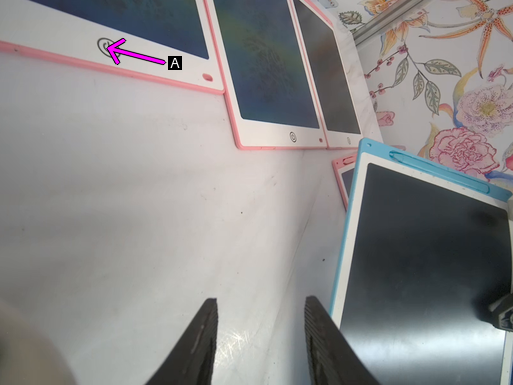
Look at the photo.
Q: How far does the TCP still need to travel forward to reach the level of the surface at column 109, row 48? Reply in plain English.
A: 10 cm more.
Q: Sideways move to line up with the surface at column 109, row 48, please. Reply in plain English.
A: I'd say 10 cm left.
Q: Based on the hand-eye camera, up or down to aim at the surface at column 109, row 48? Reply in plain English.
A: The gripper should go up.
